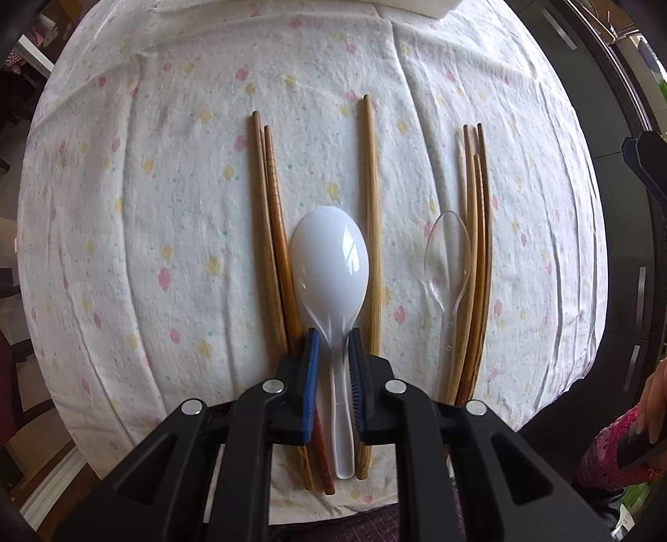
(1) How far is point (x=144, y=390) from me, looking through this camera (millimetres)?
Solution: 112 mm
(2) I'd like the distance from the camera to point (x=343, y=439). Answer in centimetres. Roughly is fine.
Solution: 13 cm
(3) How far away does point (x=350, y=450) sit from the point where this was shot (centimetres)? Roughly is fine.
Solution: 13 cm
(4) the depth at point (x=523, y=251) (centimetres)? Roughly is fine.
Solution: 15 cm
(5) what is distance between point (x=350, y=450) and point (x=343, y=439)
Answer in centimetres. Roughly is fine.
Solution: 1 cm
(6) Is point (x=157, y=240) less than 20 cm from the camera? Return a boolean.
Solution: true
